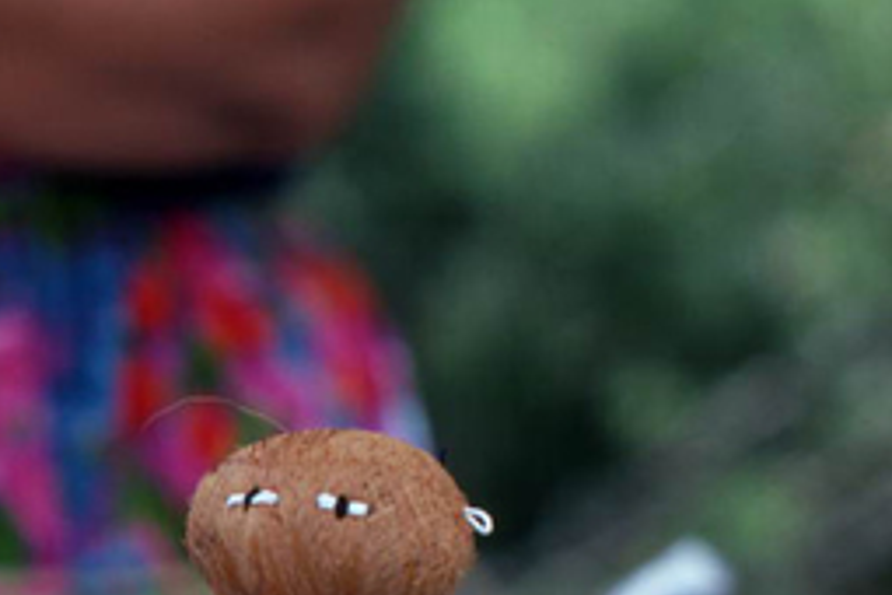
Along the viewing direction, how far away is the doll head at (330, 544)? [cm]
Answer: about 68 cm
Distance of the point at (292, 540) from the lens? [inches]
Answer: about 27 in
